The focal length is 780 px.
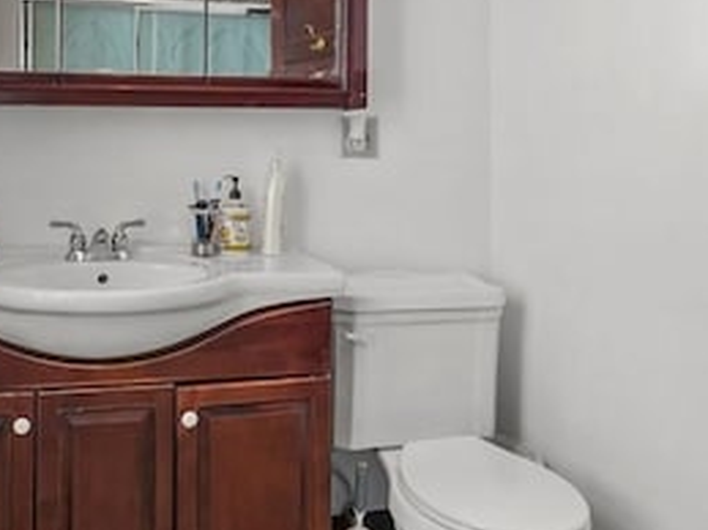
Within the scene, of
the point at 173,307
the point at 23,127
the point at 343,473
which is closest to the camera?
the point at 173,307

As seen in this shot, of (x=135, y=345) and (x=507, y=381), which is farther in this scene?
(x=507, y=381)

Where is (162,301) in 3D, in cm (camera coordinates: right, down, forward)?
(-40, 7, 157)

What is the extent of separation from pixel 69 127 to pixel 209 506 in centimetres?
101

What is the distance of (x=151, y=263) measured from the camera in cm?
188

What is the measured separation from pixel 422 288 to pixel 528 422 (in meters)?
0.50

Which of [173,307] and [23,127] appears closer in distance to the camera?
[173,307]

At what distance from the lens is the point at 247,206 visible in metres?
2.14

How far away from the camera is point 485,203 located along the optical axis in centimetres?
242

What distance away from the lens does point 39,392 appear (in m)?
1.60

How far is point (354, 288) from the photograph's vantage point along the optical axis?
2078 millimetres

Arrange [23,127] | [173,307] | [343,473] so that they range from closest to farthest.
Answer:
[173,307]
[23,127]
[343,473]

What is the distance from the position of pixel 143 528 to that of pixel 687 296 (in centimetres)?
125

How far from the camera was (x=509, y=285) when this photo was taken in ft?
7.71

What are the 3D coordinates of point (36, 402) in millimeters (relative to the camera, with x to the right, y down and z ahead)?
(-672, 291, 1597)

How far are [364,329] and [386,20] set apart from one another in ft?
2.95

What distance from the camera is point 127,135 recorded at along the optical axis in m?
2.02

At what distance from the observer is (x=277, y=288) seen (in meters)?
1.78

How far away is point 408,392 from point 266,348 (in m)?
0.45

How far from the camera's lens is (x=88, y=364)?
1627 mm

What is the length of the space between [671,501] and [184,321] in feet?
3.60

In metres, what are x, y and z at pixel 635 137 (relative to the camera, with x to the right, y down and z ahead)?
(0.61, -0.30, 1.86)
